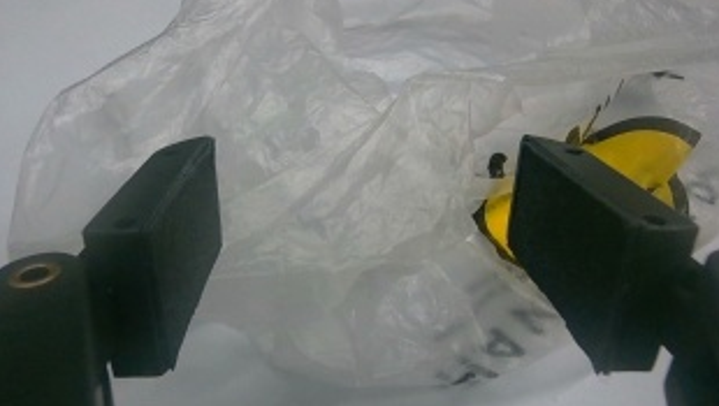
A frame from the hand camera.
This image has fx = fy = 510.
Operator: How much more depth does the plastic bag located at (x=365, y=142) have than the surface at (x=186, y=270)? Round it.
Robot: 5 centimeters
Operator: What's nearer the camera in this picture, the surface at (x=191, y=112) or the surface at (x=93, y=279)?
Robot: the surface at (x=93, y=279)
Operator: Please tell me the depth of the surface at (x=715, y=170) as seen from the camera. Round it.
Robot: 23 centimeters
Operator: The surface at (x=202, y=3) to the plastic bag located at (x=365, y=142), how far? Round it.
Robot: 8 centimeters
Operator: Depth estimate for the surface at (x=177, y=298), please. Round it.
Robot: 8 centimeters
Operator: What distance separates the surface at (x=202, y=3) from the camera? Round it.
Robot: 16 centimeters
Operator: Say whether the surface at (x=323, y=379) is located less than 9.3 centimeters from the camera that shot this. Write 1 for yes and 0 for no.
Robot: 0
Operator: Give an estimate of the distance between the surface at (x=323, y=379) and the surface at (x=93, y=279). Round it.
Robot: 11 centimeters
